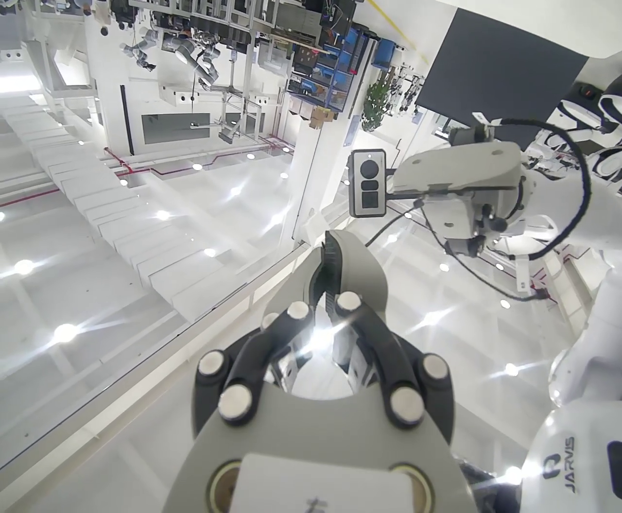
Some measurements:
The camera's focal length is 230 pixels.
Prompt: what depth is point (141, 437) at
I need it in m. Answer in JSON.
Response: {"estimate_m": 2.07}

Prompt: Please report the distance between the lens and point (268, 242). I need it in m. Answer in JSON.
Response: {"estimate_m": 4.40}

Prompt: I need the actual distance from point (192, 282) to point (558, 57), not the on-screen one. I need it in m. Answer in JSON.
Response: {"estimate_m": 4.10}

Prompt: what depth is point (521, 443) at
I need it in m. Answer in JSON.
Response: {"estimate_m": 3.13}

